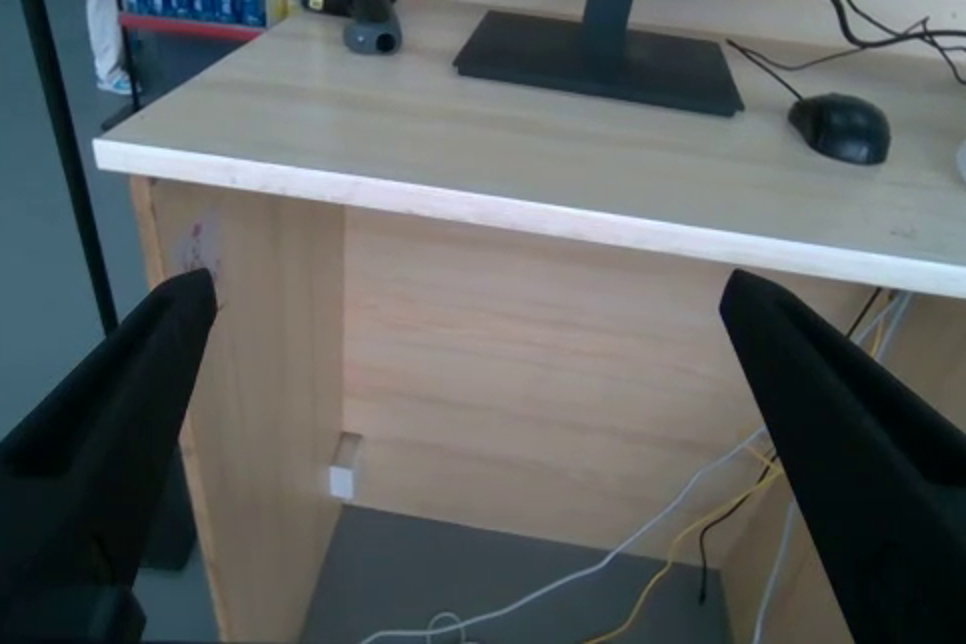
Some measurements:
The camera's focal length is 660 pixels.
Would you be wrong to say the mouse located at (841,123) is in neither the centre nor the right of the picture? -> Yes.
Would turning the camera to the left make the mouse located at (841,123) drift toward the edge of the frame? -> Yes.
